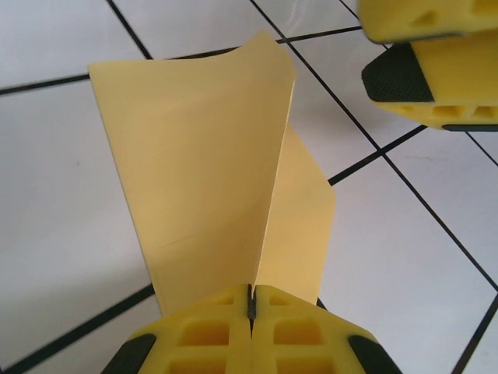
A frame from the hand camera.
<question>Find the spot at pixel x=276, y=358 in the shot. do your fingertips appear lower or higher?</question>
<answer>The fingertips are higher in the shot.</answer>
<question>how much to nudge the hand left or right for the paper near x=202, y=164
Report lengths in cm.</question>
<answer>2.2 cm left, approximately.</answer>
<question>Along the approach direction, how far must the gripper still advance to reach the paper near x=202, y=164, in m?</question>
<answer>About 0.062 m, forward only.</answer>
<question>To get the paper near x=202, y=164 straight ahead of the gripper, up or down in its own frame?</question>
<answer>It's up in the gripper's frame.</answer>
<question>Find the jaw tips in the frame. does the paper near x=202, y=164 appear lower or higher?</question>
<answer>The paper near x=202, y=164 is higher in the frame.</answer>
